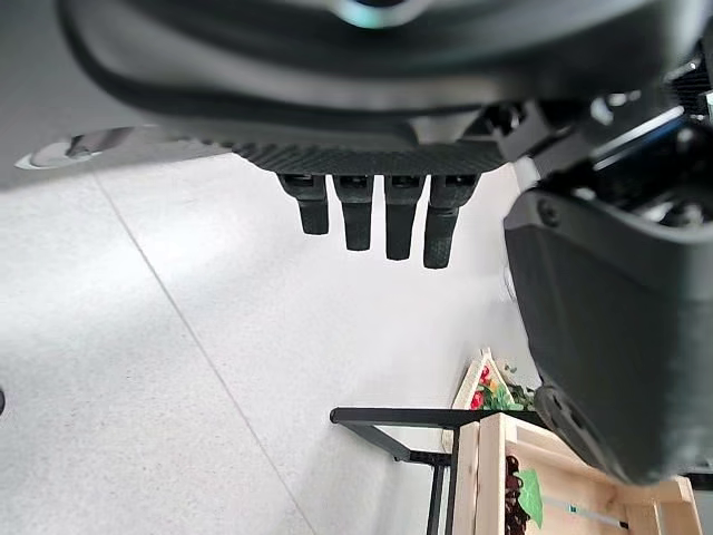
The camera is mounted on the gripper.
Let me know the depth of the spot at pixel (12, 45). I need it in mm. 97mm
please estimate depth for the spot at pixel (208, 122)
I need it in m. 0.062m
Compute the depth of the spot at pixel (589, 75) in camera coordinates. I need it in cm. 5.1cm
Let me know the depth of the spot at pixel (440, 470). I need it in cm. 82.2cm
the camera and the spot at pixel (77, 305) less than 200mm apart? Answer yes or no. no
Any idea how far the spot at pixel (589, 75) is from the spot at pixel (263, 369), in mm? 694mm
